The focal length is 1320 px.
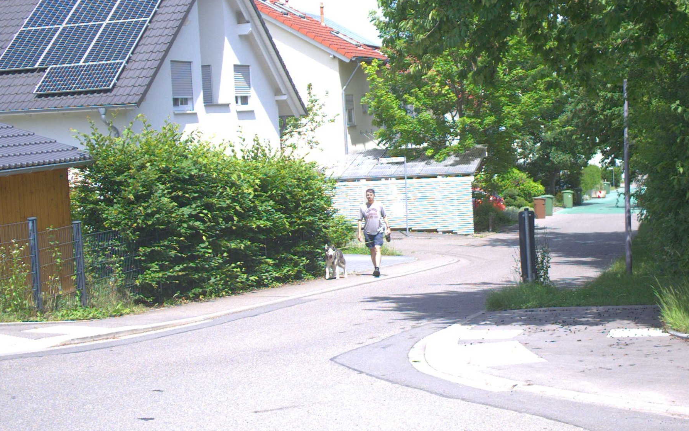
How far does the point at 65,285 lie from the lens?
16.1m

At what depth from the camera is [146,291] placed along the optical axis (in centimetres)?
1870

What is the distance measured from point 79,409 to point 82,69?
66.8ft

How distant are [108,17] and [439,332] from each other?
1788cm

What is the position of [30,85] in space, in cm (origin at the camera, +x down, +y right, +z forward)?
(-280, -680, 2866)

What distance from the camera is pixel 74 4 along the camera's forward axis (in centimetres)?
3103

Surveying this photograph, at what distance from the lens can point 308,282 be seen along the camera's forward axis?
24800mm

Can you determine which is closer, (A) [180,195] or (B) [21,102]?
(A) [180,195]

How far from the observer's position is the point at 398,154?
50593 millimetres

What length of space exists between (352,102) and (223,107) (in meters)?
18.6

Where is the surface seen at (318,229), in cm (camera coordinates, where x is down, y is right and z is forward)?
(28, -52, 2618)

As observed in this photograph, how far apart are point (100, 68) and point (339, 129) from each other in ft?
77.5

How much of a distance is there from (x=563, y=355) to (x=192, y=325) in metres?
5.94

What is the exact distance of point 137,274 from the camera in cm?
1863

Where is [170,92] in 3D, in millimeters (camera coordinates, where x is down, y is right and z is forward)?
(-2715, -3886, 29536)

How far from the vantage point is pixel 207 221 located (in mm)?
19954

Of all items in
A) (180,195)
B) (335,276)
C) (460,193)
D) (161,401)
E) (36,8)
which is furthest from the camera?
(460,193)

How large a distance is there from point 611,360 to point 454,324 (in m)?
4.92

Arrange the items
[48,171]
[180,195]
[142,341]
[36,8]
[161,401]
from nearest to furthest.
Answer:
[161,401]
[142,341]
[48,171]
[180,195]
[36,8]

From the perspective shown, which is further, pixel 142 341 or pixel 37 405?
pixel 142 341

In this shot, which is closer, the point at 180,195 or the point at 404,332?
the point at 404,332

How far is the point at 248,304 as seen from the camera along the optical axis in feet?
63.1

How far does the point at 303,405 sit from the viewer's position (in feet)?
30.1
